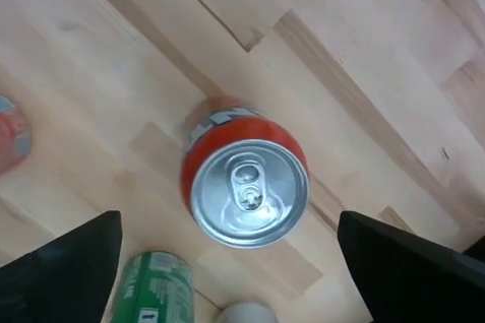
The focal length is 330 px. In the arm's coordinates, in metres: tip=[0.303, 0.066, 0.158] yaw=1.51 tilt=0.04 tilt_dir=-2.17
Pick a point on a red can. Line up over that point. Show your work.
Red can: at (245, 175)
Spot straight below the gripper: (234, 183)
Gap right in the picture: about 0.005 m
Gap up in the picture: about 0.003 m
Picture right, in the arm's axes = (cos(yaw), sin(yaw)) = (cos(1.51), sin(1.51)) = (0.061, 0.998)
Picture up, in the arm's axes = (-sin(yaw), cos(yaw)) = (-0.998, 0.061)
Move = gap right * picture right + gap up * picture up = 0.005 * (0.061, 0.998) + 0.003 * (-0.998, 0.061) = (-0.003, 0.005) m
Goal = tip + move = (0.303, 0.066) + (-0.003, 0.005) = (0.300, 0.071) m
Length of the move = sqrt((-0.003)^2 + 0.005^2) = 0.006 m
Already lined up (within 0.02 m)? 0.006 < 0.02, so yes
